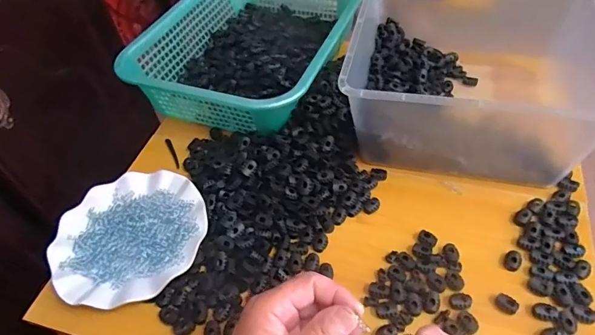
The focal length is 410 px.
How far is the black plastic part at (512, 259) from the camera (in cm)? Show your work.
Edge pixels: (512, 250), (512, 271)
True span ≈ 2.3 cm
Apparent span = 271 - 250 = 21 px
Distance = focal length * true span / apparent span = 410 * 2.3 / 21 = 44.9 cm
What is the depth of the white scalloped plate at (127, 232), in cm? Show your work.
Edge pixels: (50, 244), (201, 244)
True span ≈ 18.5 cm
Apparent span = 201 - 50 = 151 px
Distance = focal length * true span / apparent span = 410 * 18.5 / 151 = 50.2 cm
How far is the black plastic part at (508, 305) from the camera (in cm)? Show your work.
Edge pixels: (495, 296), (517, 311)
True span ≈ 2.7 cm
Apparent span = sqrt((517 - 495)^2 + (311 - 296)^2) = 27 px
Distance = focal length * true span / apparent span = 410 * 2.7 / 27 = 41.0 cm
